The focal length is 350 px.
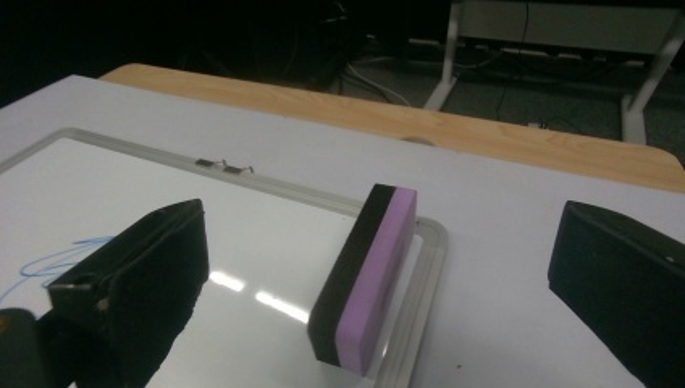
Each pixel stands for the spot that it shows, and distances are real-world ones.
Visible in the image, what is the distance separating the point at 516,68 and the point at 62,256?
2051 millimetres

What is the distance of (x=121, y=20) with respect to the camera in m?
1.116

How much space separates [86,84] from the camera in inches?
20.72

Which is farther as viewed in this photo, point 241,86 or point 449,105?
point 449,105

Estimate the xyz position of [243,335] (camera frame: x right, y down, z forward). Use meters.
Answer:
(-0.061, 0.088, 0.217)

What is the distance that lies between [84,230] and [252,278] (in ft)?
0.527

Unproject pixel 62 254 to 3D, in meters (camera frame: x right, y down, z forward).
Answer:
(-0.219, 0.048, 0.273)

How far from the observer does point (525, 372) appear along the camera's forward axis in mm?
199

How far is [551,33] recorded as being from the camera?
55.65 inches

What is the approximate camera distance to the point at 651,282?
0.065 metres

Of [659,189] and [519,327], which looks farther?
[659,189]

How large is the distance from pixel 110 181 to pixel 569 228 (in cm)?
37.2

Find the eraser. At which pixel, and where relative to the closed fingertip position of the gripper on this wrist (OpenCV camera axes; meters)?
(364, 280), offset (0.003, 0.038, 0.069)

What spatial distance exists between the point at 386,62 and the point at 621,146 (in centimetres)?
177.1

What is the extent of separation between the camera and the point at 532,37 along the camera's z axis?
1453 millimetres

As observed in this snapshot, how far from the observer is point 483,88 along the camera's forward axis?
67.78 inches

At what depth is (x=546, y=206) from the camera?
0.944 ft

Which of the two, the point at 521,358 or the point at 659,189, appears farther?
the point at 659,189
